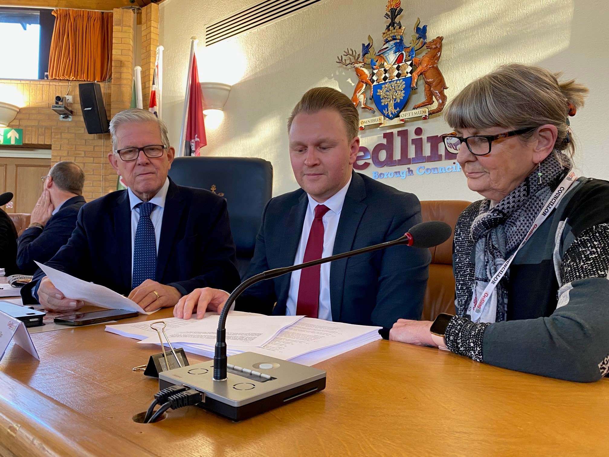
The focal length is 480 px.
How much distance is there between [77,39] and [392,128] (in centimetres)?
537

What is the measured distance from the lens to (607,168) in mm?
2875

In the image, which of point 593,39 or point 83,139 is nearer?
point 593,39

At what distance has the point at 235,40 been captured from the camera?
5559 mm

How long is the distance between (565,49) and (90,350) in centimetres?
324

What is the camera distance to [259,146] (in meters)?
5.23

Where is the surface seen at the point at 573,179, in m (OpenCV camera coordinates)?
(0.67, -0.12, 1.21)

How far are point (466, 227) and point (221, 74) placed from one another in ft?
15.9

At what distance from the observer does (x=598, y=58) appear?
2.90m

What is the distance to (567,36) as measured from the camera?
3029 mm

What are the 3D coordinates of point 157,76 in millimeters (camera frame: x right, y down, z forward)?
(-1885, -1946, 6176)

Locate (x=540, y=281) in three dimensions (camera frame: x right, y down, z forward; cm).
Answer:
(57, 13, 117)

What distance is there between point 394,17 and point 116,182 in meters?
4.62

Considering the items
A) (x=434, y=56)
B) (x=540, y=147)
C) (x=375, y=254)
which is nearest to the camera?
(x=540, y=147)

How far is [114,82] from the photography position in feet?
22.3

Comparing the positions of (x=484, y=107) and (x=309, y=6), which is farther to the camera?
(x=309, y=6)

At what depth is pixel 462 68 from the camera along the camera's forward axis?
3.57m

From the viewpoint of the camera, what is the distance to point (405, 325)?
1117mm

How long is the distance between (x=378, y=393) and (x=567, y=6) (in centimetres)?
321

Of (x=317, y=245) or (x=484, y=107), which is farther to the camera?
(x=317, y=245)

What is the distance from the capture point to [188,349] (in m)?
0.93

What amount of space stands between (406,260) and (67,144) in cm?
691

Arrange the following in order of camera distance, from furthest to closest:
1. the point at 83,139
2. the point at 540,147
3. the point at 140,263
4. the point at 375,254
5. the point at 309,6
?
the point at 83,139
the point at 309,6
the point at 140,263
the point at 375,254
the point at 540,147
